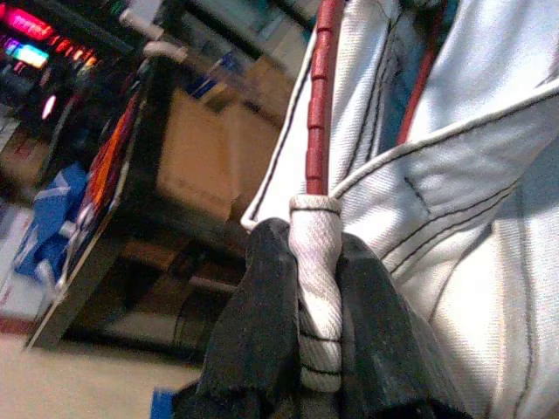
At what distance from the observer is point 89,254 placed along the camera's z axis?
762 millimetres

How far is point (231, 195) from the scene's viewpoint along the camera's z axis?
0.93 m

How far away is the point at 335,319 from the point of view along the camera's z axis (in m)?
0.07

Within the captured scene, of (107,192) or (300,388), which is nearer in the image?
(300,388)

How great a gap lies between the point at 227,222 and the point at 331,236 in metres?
0.81

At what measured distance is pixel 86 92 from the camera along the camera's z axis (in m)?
1.08

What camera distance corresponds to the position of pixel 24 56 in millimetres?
1120

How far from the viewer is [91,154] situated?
105.0cm

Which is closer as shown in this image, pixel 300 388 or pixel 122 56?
pixel 300 388

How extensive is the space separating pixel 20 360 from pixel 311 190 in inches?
51.00

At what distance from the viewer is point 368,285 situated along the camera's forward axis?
7.0 cm

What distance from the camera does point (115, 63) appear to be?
1029 mm

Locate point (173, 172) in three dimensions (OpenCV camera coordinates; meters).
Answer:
(-0.266, -0.087, 0.864)

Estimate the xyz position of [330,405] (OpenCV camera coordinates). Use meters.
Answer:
(0.009, 0.036, 0.065)

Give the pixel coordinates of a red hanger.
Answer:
(322, 96)

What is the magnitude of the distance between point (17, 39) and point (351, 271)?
54.95 inches

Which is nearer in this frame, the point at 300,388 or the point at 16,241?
the point at 300,388

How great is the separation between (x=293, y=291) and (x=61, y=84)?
134.2cm
